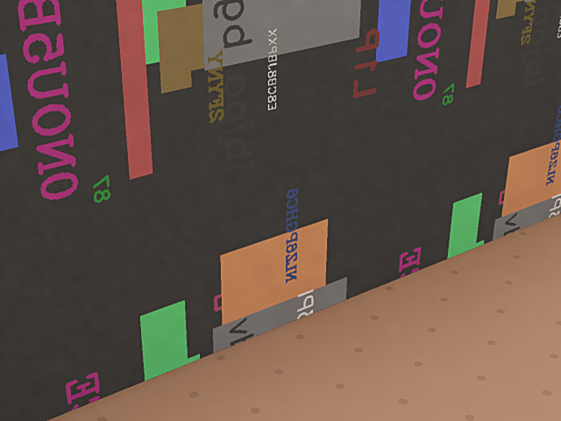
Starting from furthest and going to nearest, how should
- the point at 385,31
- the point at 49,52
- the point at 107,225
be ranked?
the point at 385,31, the point at 107,225, the point at 49,52

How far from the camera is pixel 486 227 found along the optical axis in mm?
347

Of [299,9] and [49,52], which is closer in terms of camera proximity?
[49,52]

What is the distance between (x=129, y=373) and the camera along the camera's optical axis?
0.27 meters

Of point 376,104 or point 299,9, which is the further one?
point 376,104

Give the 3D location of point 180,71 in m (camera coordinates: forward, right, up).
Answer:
(0.240, -0.026, 0.037)

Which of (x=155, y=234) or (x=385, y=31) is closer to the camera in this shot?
(x=155, y=234)

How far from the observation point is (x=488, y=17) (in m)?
0.30

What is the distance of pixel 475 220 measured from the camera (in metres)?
0.34

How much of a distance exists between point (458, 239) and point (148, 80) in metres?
0.15

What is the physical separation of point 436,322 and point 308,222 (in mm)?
57

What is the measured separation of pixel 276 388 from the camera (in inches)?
10.75

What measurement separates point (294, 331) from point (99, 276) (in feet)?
0.25

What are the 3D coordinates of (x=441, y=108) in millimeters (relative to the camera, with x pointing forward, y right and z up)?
(306, 54, 34)

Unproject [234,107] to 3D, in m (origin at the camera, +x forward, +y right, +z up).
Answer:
(0.255, -0.013, 0.029)

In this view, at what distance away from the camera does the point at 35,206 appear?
9.05 inches

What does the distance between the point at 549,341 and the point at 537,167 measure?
0.08m

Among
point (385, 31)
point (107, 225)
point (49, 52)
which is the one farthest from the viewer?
point (385, 31)

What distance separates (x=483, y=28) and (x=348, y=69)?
0.06m

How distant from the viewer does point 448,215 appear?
13.02 inches

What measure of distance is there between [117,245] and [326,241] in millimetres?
77

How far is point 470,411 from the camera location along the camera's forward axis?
0.27 metres

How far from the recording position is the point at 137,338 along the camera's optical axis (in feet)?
0.88
